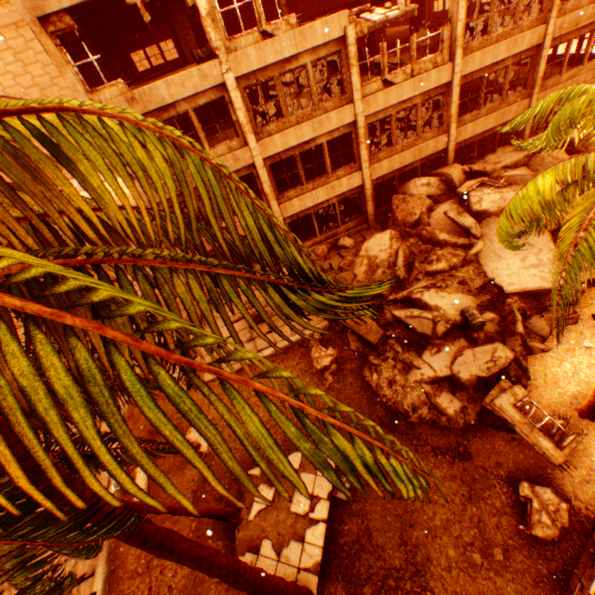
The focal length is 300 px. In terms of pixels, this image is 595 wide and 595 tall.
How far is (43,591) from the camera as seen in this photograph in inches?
152

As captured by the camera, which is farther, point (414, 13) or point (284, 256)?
point (414, 13)

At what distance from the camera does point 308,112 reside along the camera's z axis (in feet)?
41.8

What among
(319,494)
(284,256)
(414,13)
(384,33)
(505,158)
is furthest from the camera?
(384,33)

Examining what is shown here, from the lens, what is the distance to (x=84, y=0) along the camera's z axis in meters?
8.85

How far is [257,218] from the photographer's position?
2896 millimetres

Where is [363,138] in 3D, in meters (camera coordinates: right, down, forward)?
(3.12, -7.49, 13.98)

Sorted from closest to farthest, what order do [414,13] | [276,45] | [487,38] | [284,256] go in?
[284,256] < [276,45] < [414,13] < [487,38]

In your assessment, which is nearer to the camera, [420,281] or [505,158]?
[420,281]

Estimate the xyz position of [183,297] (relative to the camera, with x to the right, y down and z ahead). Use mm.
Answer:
(-851, 3, 2223)

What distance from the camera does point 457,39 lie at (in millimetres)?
12820

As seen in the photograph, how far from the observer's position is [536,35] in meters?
13.9

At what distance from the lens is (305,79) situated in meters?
14.8

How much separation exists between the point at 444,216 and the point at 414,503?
1196 centimetres

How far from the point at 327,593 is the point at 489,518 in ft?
15.0

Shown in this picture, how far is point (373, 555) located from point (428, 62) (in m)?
18.4

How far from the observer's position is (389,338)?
461 inches

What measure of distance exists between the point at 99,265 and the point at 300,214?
46.4ft

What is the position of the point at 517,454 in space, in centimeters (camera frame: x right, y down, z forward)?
(629, 448, 852)

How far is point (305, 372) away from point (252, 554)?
5.70 metres

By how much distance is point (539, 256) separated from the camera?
1196cm

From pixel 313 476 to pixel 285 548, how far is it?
75.7 inches

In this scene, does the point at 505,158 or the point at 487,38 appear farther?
the point at 505,158
